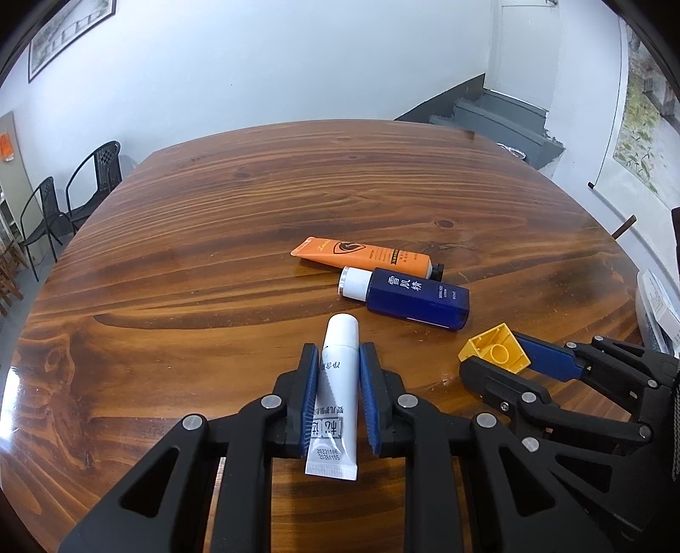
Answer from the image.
How far do you reckon the block at (x=497, y=348) is from the white tube at (x=338, y=383) in m?
about 0.096 m
From the camera's viewpoint, is the white tube at (x=338, y=383) closer in than the block at (x=497, y=348)? Write 1 for yes and 0 for no.
1
What depth does the camera see the spot at (x=507, y=429) at in m?
about 0.057 m
Find the distance between the spot at (x=183, y=119) and the spot at (x=457, y=91). Answer in m.
about 2.048 m
Which one's nearer, the spot at (x=183, y=119) or the spot at (x=212, y=189)?
the spot at (x=212, y=189)
